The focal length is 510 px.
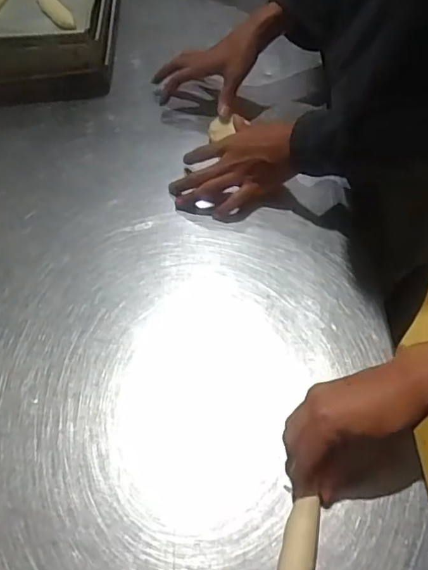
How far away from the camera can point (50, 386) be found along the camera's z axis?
524mm

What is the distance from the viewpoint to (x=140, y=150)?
72.4 cm

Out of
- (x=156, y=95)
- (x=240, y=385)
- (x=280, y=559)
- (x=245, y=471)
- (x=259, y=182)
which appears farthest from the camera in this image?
(x=156, y=95)

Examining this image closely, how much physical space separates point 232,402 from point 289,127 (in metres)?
0.32

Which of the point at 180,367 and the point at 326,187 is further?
the point at 326,187

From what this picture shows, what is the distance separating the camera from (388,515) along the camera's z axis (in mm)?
444

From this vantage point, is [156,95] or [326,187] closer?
[326,187]

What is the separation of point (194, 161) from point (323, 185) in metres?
0.17

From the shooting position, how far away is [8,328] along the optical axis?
0.56 m

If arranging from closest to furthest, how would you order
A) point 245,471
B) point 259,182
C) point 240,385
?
point 245,471 → point 240,385 → point 259,182

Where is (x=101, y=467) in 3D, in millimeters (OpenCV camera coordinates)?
(-104, 168, 477)

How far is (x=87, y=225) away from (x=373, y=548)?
467 millimetres

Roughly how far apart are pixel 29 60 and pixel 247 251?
18.78 inches

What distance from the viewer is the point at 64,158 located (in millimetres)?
726

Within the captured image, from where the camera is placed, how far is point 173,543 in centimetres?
44.0

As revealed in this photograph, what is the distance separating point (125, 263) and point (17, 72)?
409mm

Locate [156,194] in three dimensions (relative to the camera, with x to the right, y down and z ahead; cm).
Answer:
(-7.8, -12.2, 67.1)

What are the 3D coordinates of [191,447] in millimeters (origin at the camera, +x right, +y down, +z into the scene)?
(-22, 155, 493)

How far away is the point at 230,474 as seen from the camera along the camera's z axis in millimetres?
479

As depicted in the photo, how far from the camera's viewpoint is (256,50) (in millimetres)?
704

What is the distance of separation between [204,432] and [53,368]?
0.565 ft

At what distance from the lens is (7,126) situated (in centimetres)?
78.7

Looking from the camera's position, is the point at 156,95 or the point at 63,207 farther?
the point at 156,95
